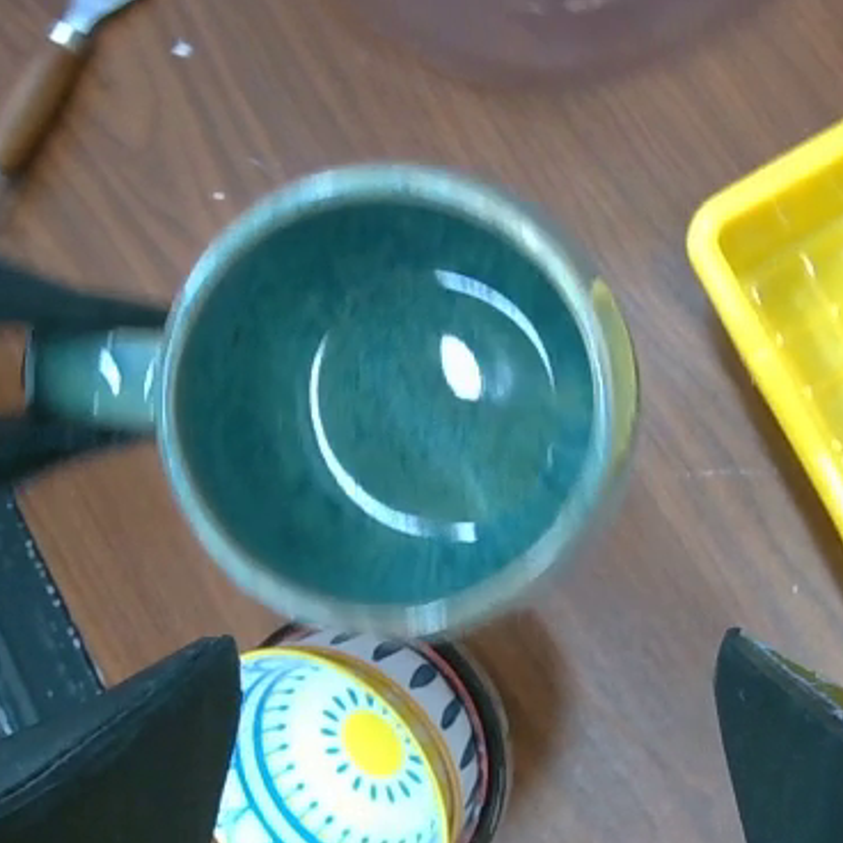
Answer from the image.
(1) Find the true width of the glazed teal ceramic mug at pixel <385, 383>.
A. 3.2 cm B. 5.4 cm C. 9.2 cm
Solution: C
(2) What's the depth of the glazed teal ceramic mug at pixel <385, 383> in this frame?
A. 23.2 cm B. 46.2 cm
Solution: A
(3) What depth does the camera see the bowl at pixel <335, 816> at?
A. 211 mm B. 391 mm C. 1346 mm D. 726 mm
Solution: B
